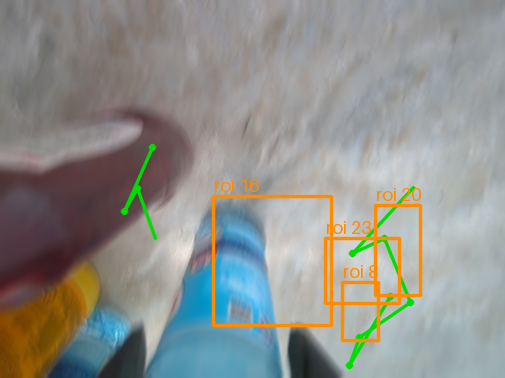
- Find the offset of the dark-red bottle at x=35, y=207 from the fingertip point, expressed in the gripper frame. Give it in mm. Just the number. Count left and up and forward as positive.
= (43, 61, -13)
